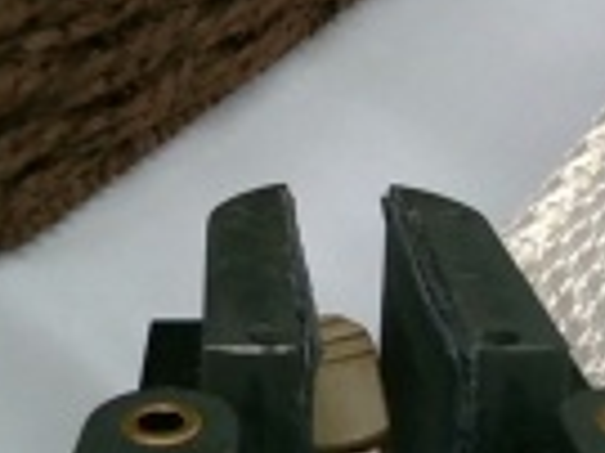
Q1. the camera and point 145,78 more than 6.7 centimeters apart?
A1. yes

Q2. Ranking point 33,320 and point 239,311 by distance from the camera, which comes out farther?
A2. point 33,320

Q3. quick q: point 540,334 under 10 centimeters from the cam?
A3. yes

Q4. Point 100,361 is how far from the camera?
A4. 15.7 centimeters

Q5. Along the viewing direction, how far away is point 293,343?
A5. 7.5 centimeters

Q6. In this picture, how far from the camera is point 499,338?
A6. 7.5 centimeters

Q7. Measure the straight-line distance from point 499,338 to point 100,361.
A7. 9.6 centimeters

